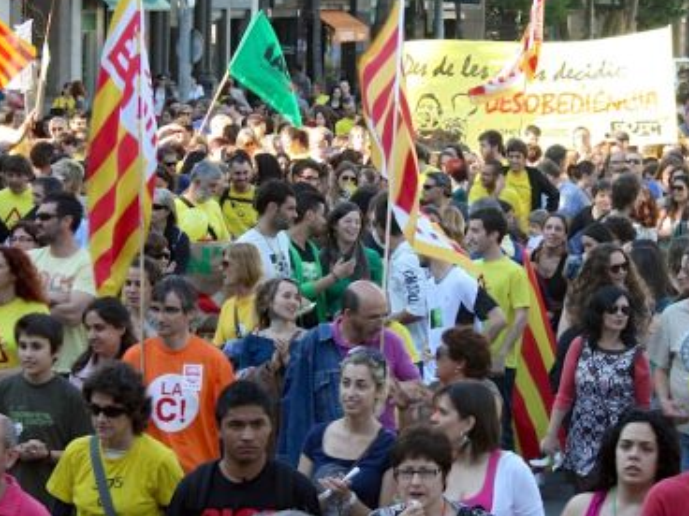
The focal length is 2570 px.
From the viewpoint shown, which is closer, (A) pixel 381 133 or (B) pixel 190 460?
(B) pixel 190 460

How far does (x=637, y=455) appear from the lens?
755cm

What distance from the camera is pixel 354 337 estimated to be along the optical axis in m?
10.1

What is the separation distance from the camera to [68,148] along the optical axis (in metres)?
19.5

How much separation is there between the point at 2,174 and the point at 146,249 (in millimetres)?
2763

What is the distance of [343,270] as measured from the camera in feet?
43.5

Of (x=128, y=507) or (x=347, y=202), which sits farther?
(x=347, y=202)

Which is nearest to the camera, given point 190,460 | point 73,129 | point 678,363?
point 190,460

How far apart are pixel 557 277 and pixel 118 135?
4396 millimetres

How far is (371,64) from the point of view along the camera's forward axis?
1375cm

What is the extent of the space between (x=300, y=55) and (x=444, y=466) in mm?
45644

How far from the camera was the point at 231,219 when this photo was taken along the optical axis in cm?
1683

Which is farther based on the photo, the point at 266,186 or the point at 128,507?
the point at 266,186

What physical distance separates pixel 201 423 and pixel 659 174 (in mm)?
10281

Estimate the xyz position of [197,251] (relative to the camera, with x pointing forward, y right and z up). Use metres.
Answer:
(14.08, -0.80, 0.04)

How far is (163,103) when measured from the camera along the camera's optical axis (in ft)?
120

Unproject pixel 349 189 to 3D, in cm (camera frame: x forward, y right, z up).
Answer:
(1823, 3, 48)

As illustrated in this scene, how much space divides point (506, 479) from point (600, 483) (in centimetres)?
42

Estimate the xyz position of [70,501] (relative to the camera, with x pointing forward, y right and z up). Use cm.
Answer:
(833, -88, -79)

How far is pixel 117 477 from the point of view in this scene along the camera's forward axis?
8224 mm

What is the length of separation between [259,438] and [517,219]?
9.92 meters

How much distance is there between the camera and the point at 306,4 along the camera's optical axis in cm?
5612

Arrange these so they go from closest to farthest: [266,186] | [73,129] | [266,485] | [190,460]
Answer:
[266,485] → [190,460] → [266,186] → [73,129]
